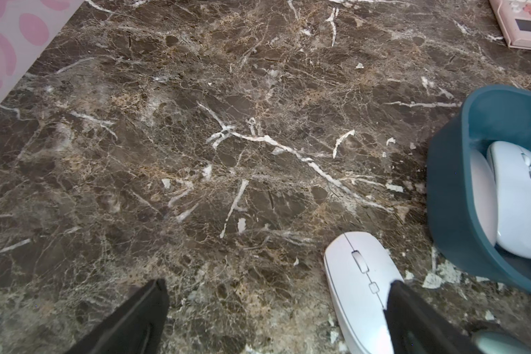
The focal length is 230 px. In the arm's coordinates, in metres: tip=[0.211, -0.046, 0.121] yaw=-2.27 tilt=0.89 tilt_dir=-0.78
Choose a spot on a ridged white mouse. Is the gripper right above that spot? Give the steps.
Ridged white mouse: pixel (358, 291)
Going straight down, the gripper lands at: (263, 280)
Offset right in the image ≈ 0.072 m
Offset up in the image ≈ -0.008 m
Image right, in the arm's axes = (cos(yaw), sin(yaw)) = (cos(-2.27), sin(-2.27)) = (-0.644, -0.765)
Image up, in the arm's axes = (-sin(yaw), cos(yaw)) = (0.765, -0.644)
Move = offset right × image right + offset up × image up = 0.072 × (-0.644, -0.765) + (-0.008) × (0.765, -0.644) = (-0.052, -0.050) m
Target = tip + move = (0.211, -0.046) + (-0.052, -0.050) = (0.159, -0.096) m
Length of the move = √((-0.052)² + (-0.050)²) = 0.072 m
Lined up (within 0.02 m)? 0.072 ≥ 0.02, so no
